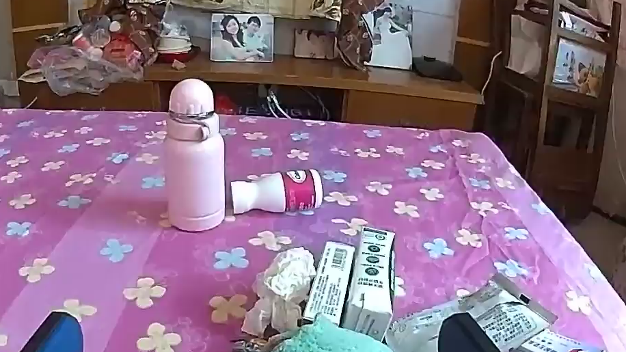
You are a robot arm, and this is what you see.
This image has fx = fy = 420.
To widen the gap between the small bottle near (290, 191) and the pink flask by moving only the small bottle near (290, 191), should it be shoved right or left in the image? right
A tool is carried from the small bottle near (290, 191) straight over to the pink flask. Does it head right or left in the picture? left
